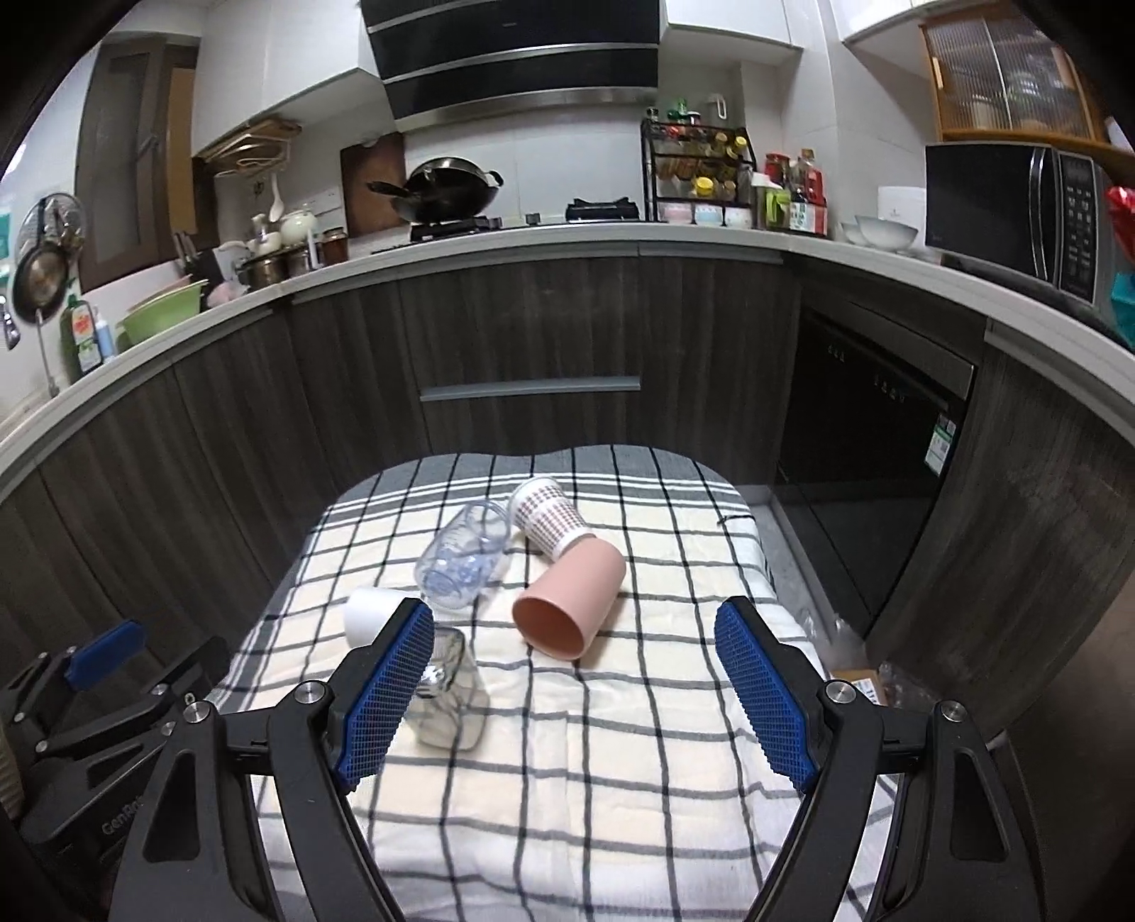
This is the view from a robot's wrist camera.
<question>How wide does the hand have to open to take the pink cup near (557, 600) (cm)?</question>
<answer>About 6.7 cm, judging by the image.</answer>
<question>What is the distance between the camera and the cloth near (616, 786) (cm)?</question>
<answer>That's 26.8 cm.</answer>
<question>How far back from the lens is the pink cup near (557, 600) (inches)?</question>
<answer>It's 13.4 in away.</answer>
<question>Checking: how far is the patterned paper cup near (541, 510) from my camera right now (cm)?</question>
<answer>I'd estimate 46.7 cm.</answer>
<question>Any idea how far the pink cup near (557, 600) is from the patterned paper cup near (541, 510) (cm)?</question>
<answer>Around 14.4 cm, point to point.</answer>
